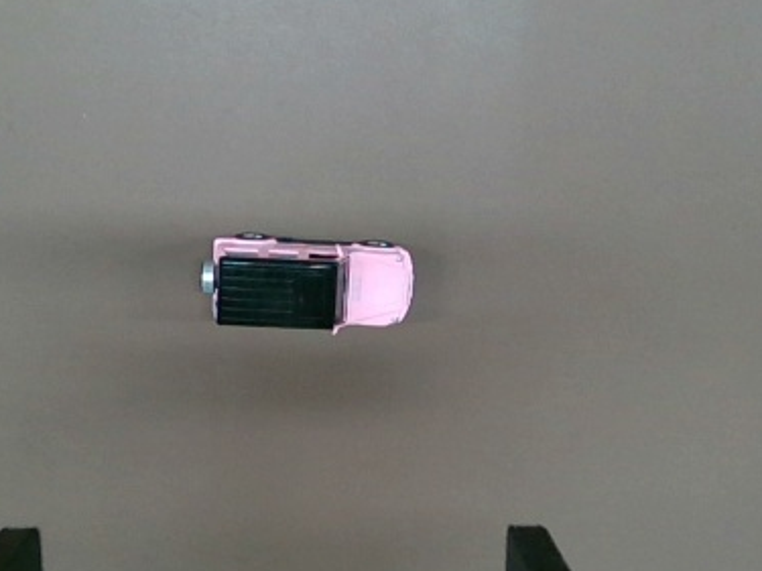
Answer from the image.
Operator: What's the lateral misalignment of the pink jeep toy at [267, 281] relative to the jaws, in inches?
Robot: 1.0 in to the left.
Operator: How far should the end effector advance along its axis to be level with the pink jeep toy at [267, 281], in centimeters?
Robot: 30.9 cm.
